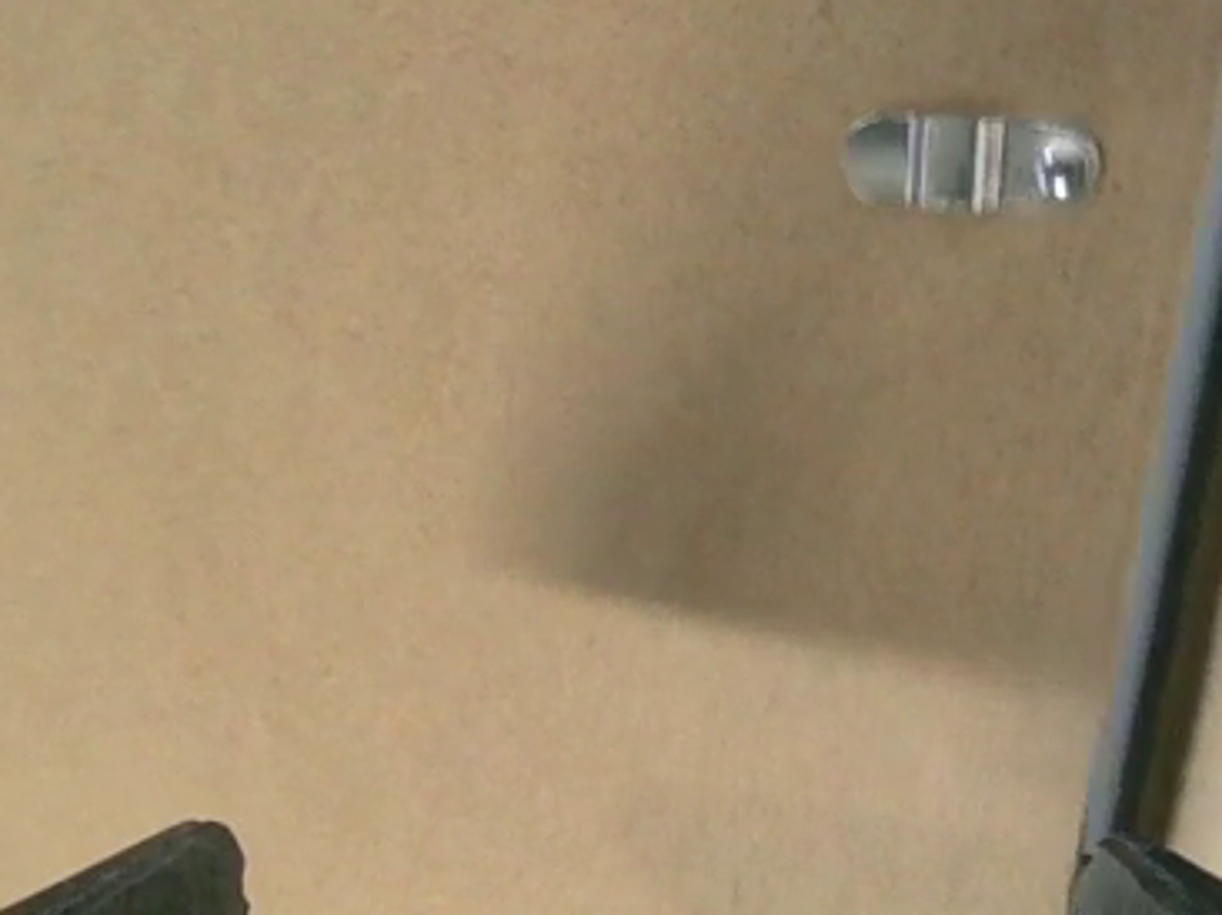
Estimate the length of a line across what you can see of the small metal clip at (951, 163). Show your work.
Physical size ≈ 2.8 cm
Opposite edges: (845, 157), (1098, 172)
Size in pixels = √((1098 − 845)² + (172 − 157)²) = 253 px
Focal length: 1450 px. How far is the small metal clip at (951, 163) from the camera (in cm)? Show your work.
Distance = focal length × physical size ÷ size in pixels = 1450 × 2.8 ÷ 253 = 16.0 cm
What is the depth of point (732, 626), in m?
0.187
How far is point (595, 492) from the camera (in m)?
0.191
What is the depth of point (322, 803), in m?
0.237
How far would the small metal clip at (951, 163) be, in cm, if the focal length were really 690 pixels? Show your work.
Distance = focal length × physical size ÷ size in pixels = 690 × 2.8 ÷ 253 = 7.6 cm
